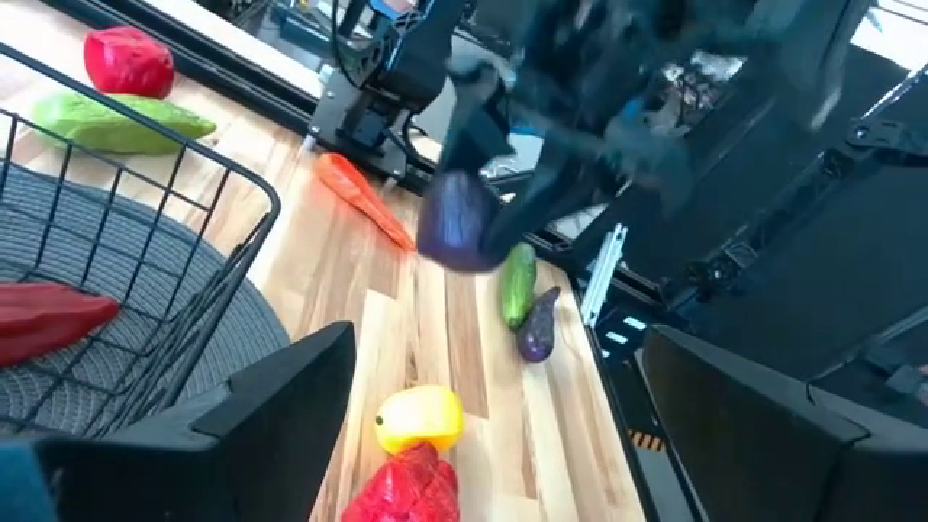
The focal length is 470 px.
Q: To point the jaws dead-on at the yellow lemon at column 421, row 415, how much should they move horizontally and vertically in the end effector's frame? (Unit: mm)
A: Left 43 millimetres, down 156 millimetres
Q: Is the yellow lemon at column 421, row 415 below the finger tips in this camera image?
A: Yes
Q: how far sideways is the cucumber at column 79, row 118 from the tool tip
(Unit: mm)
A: Left 297 millimetres
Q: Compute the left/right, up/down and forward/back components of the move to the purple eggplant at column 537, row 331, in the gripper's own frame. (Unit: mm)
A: Right 64 millimetres, down 184 millimetres, forward 355 millimetres
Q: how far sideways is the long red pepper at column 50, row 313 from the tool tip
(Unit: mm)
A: Left 230 millimetres
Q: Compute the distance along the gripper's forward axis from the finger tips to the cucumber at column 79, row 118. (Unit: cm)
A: Roughly 26.2 centimetres
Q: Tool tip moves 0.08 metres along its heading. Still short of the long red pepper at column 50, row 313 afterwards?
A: Yes
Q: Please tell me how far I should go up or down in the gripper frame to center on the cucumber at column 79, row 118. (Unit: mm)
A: Up 41 millimetres
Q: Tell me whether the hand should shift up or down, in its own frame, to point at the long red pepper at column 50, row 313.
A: Down
